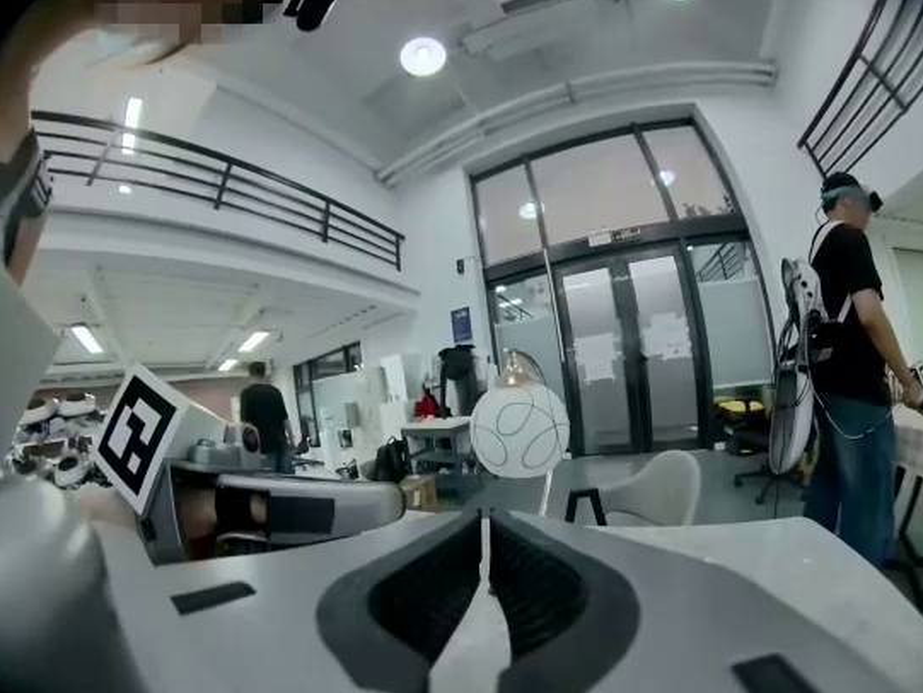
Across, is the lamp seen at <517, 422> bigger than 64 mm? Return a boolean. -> True
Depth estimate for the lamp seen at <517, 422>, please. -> Around 283 mm.
